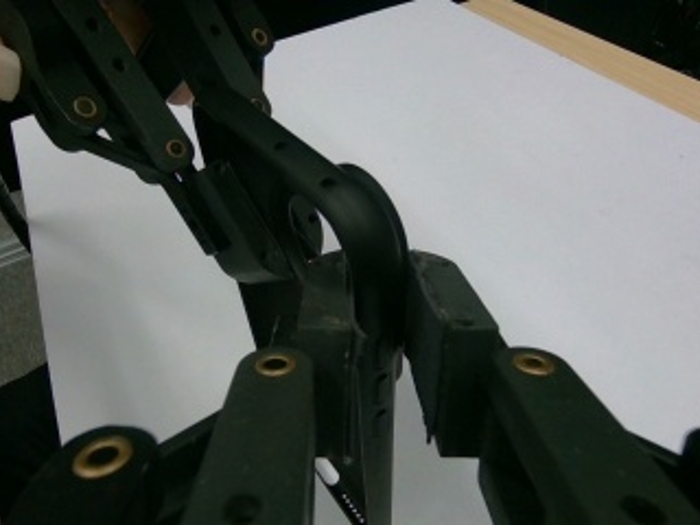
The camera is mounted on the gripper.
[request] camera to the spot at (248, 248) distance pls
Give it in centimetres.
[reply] 12.0
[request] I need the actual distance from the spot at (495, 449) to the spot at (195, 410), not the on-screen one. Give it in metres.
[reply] 0.209
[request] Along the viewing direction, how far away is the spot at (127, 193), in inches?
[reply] 14.4
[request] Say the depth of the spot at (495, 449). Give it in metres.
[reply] 0.070
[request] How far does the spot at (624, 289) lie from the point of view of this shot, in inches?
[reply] 11.1
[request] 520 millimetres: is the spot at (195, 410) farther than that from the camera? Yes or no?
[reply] no
